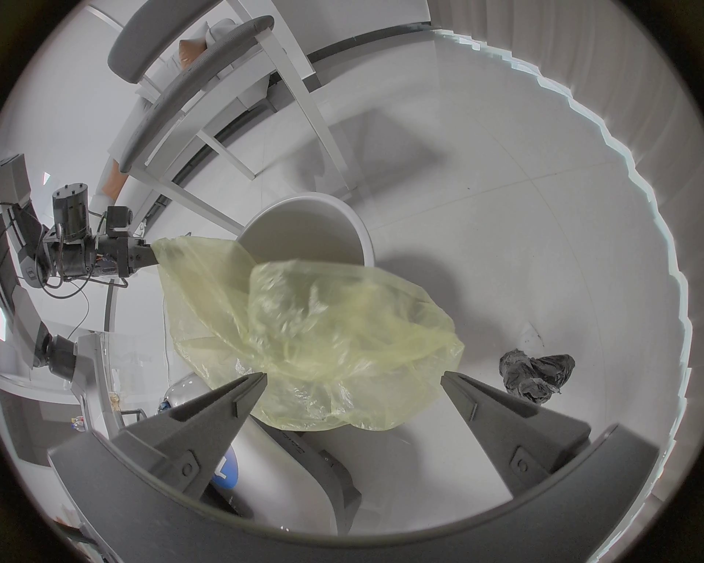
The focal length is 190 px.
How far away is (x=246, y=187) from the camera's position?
0.698 metres

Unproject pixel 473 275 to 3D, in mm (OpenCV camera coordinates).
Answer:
(250, -12, 348)

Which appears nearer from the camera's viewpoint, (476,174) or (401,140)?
(476,174)

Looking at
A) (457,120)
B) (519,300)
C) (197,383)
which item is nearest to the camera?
(197,383)

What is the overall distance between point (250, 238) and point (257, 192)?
0.526 metres

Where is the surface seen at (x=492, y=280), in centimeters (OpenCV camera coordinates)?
(28.9, -0.2, 33.2)

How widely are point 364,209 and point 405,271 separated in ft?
0.636

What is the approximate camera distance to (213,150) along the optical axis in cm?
103.9

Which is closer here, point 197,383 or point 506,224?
point 197,383

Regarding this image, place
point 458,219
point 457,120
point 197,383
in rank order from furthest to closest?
point 457,120
point 458,219
point 197,383

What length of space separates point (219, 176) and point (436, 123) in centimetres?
107.5

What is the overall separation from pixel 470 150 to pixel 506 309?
429 millimetres

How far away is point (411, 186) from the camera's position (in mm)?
439

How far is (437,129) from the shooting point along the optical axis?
0.454m

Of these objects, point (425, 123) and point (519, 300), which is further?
point (425, 123)

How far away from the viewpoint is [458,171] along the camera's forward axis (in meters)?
0.405

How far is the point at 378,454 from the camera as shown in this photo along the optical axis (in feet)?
1.077

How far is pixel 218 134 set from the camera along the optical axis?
97.8cm

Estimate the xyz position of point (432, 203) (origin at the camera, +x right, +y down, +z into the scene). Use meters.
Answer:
(0.193, -0.186, 0.410)

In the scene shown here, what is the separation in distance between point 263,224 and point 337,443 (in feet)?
1.584

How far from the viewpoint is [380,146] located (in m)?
0.505

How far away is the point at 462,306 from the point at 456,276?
0.063m

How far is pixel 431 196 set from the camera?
414 mm
